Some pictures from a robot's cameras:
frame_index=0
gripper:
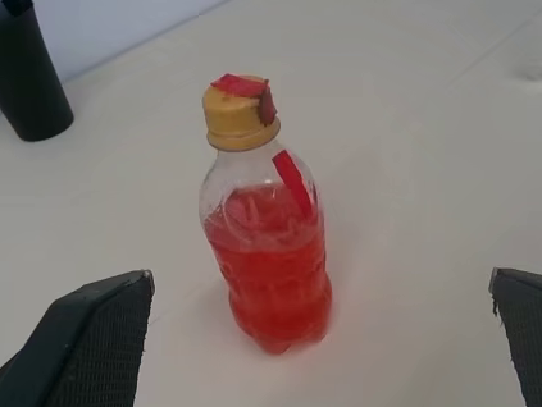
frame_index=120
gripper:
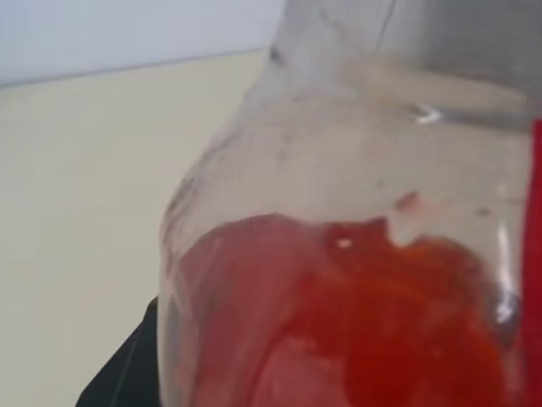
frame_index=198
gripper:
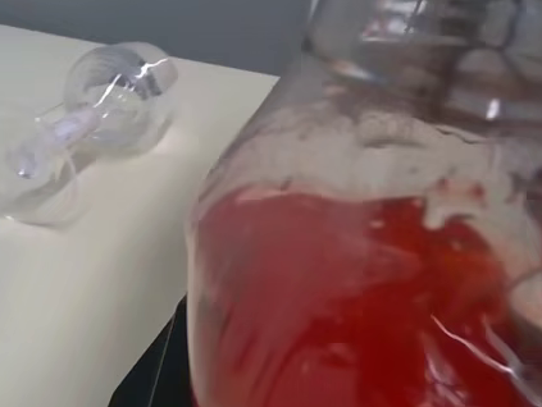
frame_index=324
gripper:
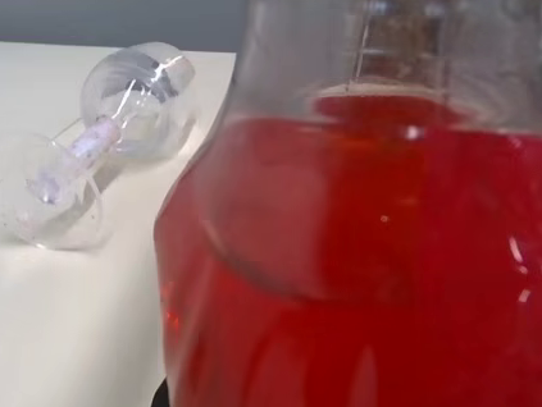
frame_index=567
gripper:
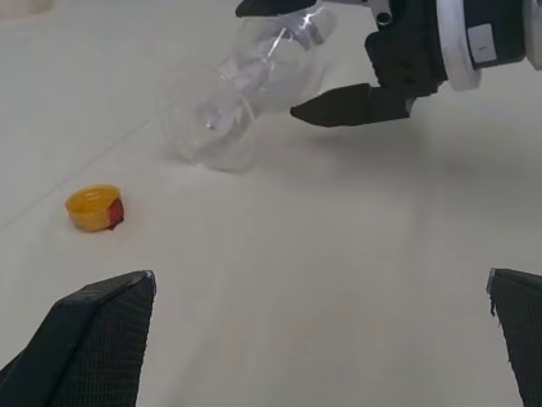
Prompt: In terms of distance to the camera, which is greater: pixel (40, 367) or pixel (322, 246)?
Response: pixel (322, 246)

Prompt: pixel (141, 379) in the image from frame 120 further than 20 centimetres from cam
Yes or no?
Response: no

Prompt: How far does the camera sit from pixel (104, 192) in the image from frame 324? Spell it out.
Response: thirty-one centimetres

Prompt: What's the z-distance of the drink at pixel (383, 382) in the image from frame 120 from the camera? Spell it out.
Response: seven centimetres

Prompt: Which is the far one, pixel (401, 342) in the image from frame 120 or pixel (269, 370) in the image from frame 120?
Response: pixel (401, 342) in the image from frame 120

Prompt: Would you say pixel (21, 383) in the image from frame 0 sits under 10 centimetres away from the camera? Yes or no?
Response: yes

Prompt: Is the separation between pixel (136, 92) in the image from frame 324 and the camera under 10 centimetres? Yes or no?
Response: no

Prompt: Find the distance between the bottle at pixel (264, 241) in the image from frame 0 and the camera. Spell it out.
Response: twenty-three centimetres

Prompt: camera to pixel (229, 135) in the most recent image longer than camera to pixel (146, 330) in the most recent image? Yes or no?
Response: yes

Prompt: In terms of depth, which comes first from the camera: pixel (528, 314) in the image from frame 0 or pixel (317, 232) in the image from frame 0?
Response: pixel (528, 314) in the image from frame 0

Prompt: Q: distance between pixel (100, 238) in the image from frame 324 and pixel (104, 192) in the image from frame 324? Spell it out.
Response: five centimetres

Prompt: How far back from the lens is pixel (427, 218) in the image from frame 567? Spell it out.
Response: twenty-eight centimetres

